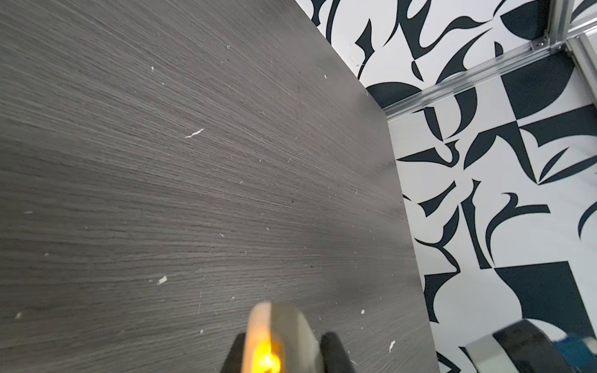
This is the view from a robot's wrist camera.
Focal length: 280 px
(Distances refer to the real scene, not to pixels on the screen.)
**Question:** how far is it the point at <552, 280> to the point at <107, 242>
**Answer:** around 0.839 meters

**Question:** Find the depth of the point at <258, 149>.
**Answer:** around 0.313 meters

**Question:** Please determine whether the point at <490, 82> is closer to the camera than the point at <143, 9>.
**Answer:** nope

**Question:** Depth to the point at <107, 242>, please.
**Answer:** around 0.166 meters

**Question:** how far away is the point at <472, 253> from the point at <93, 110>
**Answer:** around 0.827 meters

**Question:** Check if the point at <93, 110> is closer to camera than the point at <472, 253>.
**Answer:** yep

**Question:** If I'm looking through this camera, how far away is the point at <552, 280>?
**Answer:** around 0.644 meters

